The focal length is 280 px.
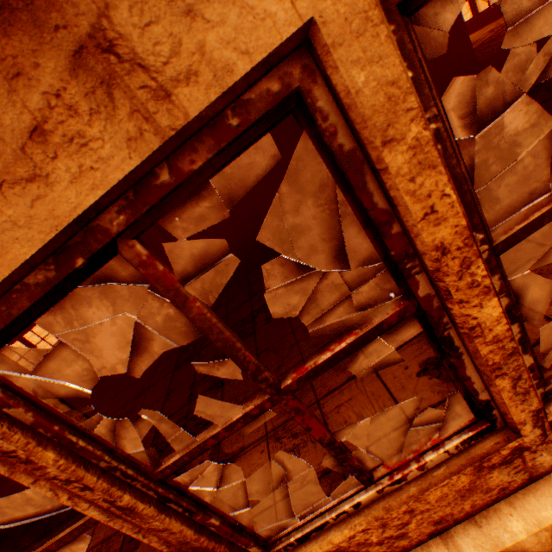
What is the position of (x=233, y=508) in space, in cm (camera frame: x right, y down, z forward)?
(-20, 110, 131)

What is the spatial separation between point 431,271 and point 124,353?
27.0ft

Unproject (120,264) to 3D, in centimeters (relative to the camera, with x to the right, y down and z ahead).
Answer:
(-457, -34, 809)

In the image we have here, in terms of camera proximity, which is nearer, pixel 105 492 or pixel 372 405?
pixel 105 492

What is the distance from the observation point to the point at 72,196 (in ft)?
1.90

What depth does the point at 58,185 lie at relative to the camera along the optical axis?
0.57 meters

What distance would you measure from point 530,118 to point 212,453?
576 centimetres

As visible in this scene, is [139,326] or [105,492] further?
[139,326]

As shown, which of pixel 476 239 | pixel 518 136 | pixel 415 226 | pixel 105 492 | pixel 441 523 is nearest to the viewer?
pixel 415 226

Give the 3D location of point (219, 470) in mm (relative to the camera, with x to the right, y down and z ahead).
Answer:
(-507, 1747, 2479)

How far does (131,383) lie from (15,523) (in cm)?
226

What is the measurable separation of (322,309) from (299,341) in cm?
51

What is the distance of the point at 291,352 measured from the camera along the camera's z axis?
312 centimetres

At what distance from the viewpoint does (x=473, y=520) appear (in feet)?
4.19

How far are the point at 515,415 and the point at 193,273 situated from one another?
7.70 meters

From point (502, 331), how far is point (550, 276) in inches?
65.5

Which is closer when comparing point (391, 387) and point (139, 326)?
point (391, 387)

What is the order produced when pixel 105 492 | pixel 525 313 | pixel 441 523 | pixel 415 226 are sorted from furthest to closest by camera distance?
1. pixel 525 313
2. pixel 441 523
3. pixel 105 492
4. pixel 415 226

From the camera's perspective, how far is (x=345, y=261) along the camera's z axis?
392cm

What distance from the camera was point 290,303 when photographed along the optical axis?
398 centimetres

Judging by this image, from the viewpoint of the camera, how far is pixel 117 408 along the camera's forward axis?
489 cm

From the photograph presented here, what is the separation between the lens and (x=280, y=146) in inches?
296

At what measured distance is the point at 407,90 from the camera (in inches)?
23.4
